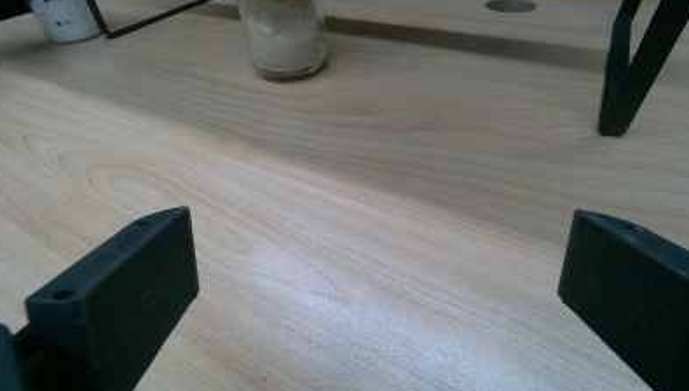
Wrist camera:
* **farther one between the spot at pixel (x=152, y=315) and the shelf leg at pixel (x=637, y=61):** the shelf leg at pixel (x=637, y=61)
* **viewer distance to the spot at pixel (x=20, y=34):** 48 cm
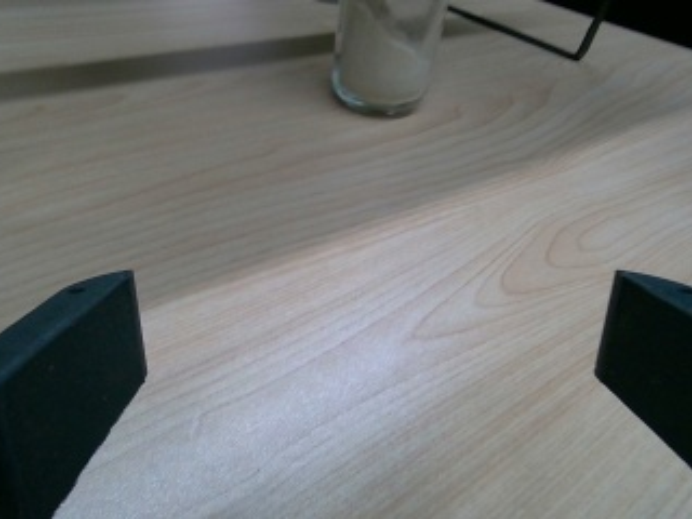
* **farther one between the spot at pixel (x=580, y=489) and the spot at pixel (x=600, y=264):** the spot at pixel (x=600, y=264)
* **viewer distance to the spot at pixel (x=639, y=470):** 17 cm
